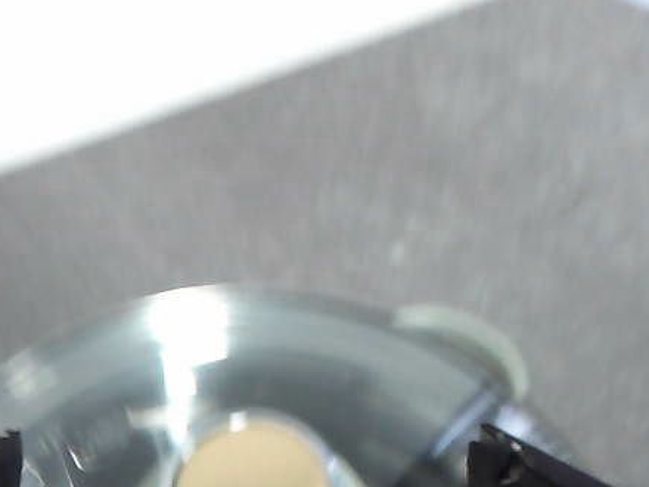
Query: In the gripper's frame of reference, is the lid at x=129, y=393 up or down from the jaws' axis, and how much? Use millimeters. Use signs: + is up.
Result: -52
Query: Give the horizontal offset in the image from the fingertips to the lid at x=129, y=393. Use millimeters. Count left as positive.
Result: 48
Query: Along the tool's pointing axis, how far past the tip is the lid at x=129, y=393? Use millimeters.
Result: 125
